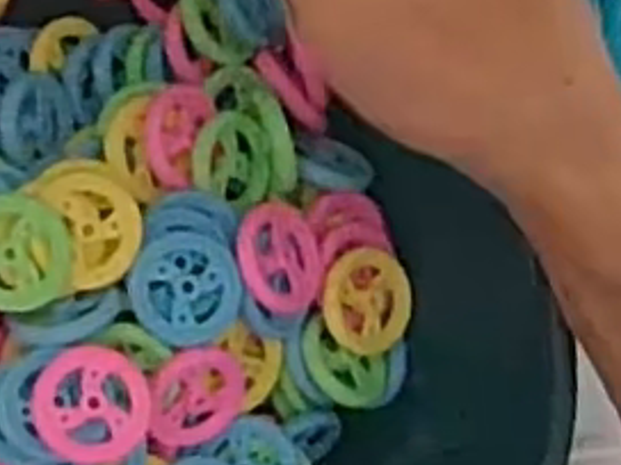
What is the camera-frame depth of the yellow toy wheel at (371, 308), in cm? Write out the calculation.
Edges: (366, 247), (366, 356)
Actual span across the line of sight ≈ 3.1 cm
Span in pixels = 356 - 247 = 109 px
Focal length ≈ 1290 px
Distance = focal length * actual span / span in pixels = 1290 * 3.1 / 109 = 36.7 cm
